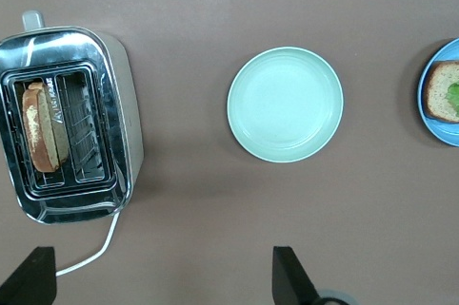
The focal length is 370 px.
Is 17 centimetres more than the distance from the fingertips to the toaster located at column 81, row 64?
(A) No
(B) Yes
A
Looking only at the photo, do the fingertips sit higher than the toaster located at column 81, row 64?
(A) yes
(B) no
B
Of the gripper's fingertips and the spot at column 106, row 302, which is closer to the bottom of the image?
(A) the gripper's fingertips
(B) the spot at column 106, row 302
B
